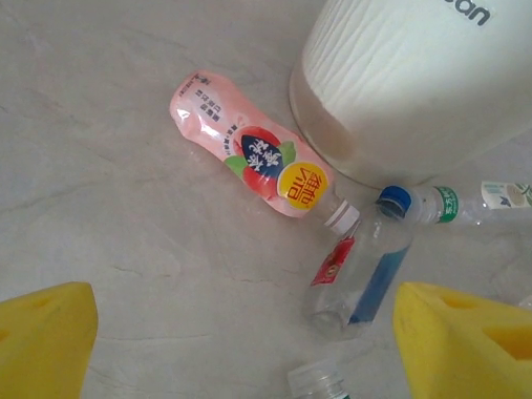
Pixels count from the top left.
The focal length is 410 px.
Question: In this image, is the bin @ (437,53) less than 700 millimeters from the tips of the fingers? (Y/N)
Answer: Y

